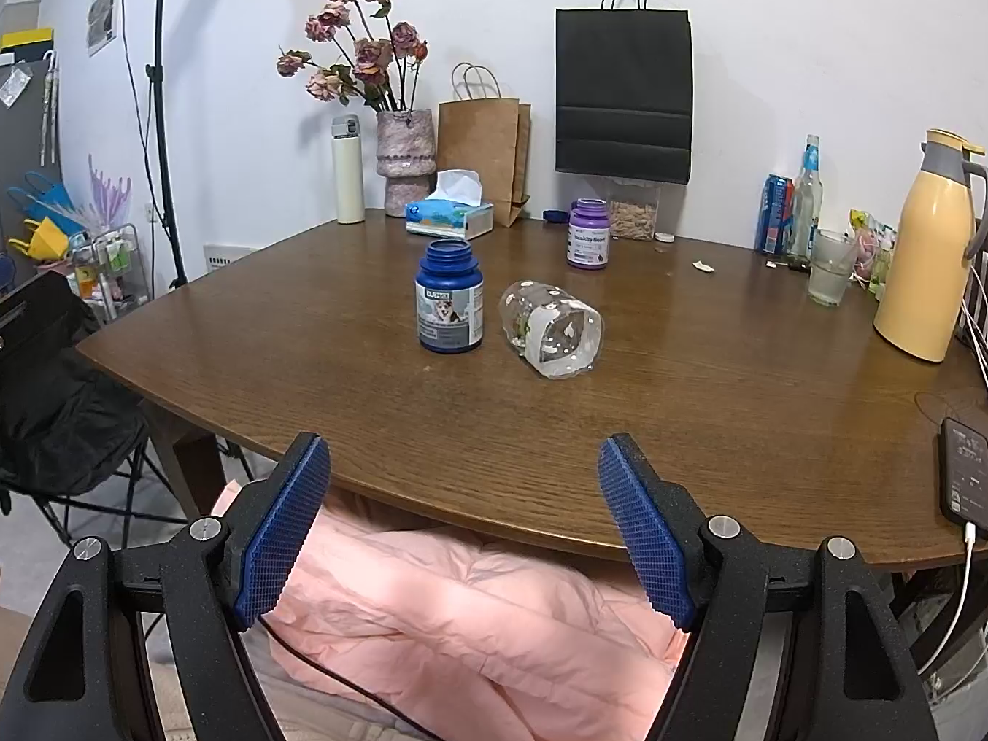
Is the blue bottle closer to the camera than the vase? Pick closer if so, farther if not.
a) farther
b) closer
b)
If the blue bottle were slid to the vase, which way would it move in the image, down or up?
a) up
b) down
a)
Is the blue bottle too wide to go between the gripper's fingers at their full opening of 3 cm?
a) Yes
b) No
a)
